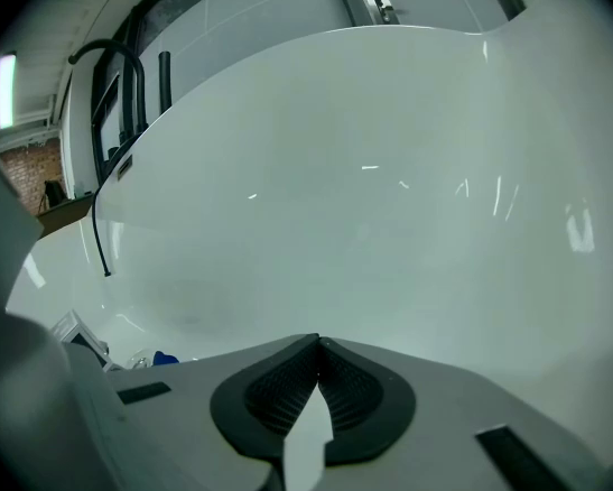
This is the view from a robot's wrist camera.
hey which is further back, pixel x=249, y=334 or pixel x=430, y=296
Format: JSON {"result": "pixel x=249, y=334"}
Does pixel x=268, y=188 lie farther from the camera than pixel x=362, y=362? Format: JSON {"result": true}
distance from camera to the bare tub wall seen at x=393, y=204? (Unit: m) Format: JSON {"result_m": 0.152}
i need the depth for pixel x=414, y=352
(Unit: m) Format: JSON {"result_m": 0.177}
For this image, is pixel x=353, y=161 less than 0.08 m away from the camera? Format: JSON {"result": false}
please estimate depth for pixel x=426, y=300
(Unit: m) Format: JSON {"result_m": 0.160}
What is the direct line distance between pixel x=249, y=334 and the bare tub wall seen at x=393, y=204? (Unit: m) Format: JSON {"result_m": 0.269}
